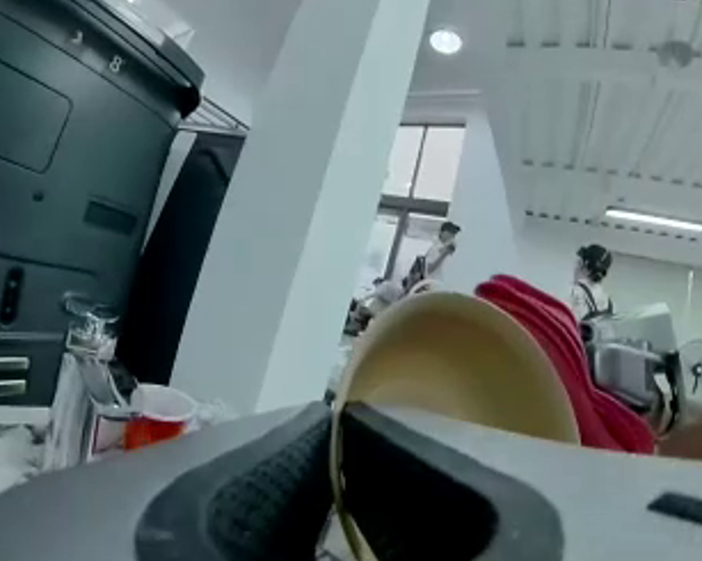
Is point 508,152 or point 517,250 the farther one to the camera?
point 517,250

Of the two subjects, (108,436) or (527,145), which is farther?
(527,145)

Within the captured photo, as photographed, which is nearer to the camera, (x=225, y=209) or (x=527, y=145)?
(x=225, y=209)

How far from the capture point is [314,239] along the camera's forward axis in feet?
1.853

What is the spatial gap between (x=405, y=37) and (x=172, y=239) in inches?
30.62

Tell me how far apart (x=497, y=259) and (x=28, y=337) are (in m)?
5.668

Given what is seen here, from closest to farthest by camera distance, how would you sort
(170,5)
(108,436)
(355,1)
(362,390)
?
(362,390)
(108,436)
(355,1)
(170,5)

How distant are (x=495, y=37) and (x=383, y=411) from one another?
2.598m

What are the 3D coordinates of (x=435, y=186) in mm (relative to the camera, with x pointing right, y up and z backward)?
(1533, 1658, -5961)

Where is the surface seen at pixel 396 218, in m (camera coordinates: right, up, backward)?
(0.861, 1.143, -6.345)

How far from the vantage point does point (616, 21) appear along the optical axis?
1.464 meters

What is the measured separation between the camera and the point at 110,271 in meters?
0.549

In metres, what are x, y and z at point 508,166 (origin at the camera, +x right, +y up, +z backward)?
(1.757, 1.223, -3.511)

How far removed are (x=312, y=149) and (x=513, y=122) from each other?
2921 millimetres

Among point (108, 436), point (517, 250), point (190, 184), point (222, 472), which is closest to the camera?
point (222, 472)

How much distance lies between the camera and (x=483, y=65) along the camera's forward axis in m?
2.159

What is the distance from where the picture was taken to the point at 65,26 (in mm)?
328

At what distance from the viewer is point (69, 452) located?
22.8cm

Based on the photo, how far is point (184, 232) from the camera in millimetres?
844

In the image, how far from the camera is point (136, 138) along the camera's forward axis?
1.704 ft

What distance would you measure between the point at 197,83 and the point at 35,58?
0.292 m

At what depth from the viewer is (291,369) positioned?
59.4cm

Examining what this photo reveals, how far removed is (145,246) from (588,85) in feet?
9.920
